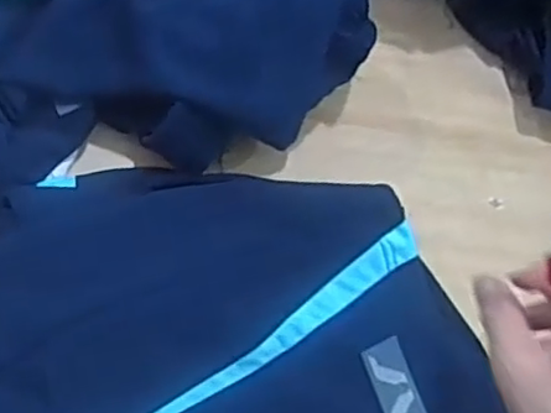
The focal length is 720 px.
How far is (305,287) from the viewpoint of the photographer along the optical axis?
1.553 ft

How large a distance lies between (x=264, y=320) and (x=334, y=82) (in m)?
0.17

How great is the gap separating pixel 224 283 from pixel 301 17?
184 millimetres

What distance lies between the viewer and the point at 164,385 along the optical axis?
16.99 inches

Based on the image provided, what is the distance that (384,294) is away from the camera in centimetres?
50.0

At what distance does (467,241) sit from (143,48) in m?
0.26

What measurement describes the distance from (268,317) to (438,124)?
22.0 centimetres

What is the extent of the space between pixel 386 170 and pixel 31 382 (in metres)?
0.30

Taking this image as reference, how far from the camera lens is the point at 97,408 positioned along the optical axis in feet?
1.34

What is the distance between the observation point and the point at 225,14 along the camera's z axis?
0.50 m

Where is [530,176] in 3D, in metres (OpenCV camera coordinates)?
(0.168, -0.023, 0.585)

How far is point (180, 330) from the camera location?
0.45 metres

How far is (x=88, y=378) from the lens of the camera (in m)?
0.41

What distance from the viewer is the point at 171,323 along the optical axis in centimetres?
44.5

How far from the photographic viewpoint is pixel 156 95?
0.50m

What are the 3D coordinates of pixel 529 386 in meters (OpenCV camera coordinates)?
(0.112, 0.084, 0.398)

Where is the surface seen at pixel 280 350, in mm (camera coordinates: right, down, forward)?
(-2, 87, 465)
